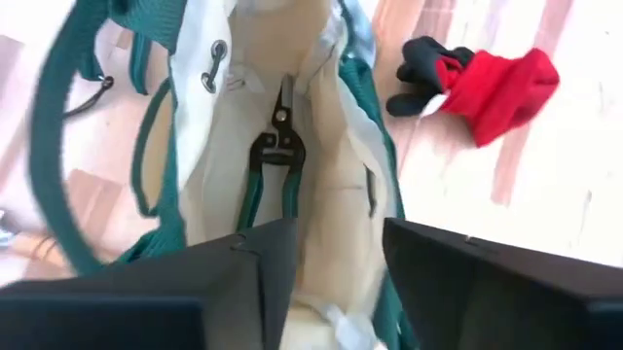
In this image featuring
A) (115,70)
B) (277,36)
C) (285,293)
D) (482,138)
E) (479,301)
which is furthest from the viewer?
(482,138)

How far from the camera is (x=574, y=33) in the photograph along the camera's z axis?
1.153ft

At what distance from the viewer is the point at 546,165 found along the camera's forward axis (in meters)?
0.337

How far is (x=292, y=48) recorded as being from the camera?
0.237 metres

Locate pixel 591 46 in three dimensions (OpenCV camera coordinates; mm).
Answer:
(316, -150, 356)

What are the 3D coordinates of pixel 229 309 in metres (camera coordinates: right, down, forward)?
(-0.012, 0.019, 0.045)

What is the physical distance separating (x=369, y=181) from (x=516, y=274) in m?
0.129

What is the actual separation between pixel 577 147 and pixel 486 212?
14.0cm

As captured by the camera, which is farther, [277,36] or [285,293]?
[277,36]

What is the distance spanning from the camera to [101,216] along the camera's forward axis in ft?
0.788

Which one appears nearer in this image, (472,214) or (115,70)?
(115,70)

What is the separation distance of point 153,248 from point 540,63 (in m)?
0.299

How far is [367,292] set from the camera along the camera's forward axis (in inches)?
5.79

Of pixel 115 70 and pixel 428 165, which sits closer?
pixel 115 70

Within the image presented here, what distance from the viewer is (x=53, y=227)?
0.122 metres

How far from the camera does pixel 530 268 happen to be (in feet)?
0.174

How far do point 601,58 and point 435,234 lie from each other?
0.436m

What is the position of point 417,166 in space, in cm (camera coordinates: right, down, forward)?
(10.1, -1.1, 30.2)

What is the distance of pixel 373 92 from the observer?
0.151 meters

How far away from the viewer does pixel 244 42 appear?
0.737ft

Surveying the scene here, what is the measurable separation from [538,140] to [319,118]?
9.98 inches

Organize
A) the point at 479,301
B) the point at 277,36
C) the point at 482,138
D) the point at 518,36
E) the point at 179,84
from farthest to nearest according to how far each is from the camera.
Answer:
the point at 518,36
the point at 482,138
the point at 277,36
the point at 179,84
the point at 479,301

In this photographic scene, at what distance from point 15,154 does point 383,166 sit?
0.854 feet
